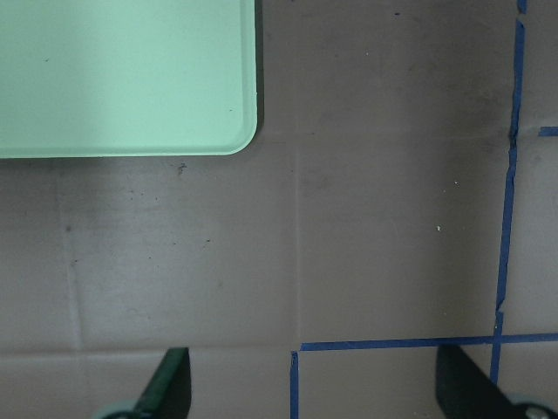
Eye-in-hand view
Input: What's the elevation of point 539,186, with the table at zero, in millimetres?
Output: 0
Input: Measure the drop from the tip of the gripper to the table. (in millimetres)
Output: 282
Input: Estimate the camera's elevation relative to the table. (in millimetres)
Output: 430
